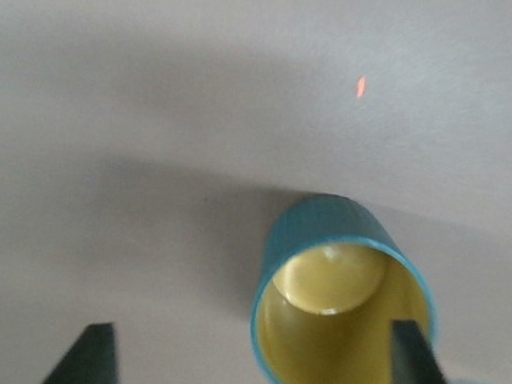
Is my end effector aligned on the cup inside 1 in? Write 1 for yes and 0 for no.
0
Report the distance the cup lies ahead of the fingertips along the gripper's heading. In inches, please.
6.3 in
